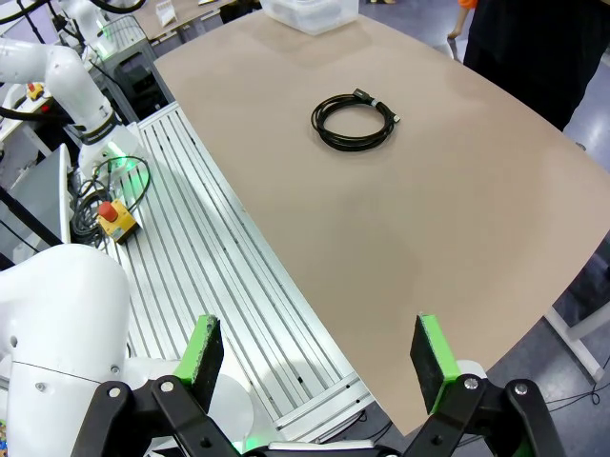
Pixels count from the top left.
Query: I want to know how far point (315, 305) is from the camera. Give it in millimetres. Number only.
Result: 457
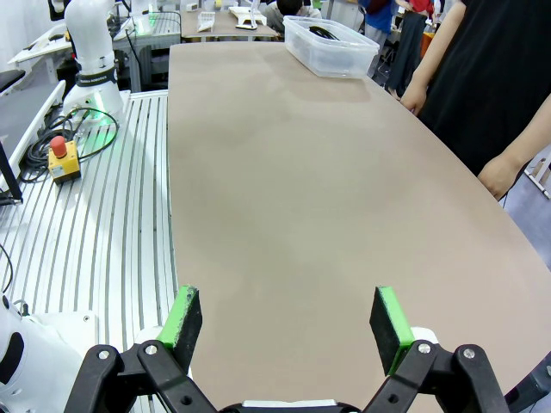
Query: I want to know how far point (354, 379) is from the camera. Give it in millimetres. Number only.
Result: 276
